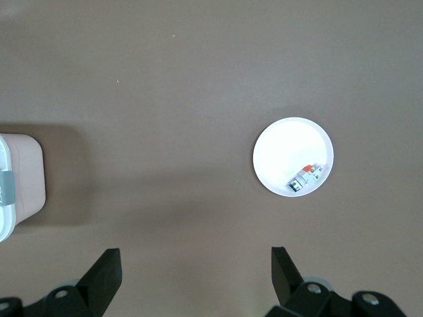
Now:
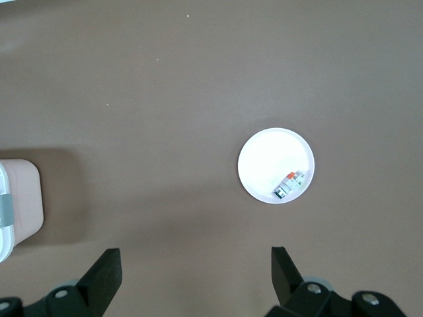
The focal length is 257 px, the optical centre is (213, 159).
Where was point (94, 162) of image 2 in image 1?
[100, 142]
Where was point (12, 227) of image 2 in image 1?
[14, 206]
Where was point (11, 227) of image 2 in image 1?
[12, 206]
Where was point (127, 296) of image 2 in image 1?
[130, 282]
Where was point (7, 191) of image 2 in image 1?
[9, 168]
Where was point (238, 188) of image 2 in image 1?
[251, 178]
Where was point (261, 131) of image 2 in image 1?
[280, 119]
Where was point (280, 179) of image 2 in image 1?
[296, 171]
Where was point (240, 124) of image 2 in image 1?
[258, 111]
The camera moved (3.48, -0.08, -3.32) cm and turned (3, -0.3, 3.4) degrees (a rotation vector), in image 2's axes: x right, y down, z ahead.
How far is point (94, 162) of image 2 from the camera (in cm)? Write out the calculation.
Match in image 1: (100, 142)
Lens distortion: small
Corrected for the turn = (100, 142) rotated by (-3, 0.3, -3.4) degrees = (101, 162)
Disparity in x = 101 − 94 = 7 px, too small to triangulate
Depth by eye ≈ 65.2 cm
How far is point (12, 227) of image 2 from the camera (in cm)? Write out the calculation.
Match in image 1: (14, 206)
Lens distortion: small
Corrected for the turn = (14, 206) rotated by (-3, 0.3, -3.4) degrees = (17, 232)
Disparity in x = 17 − 12 = 5 px, too small to triangulate
Depth by eye ≈ 52.7 cm
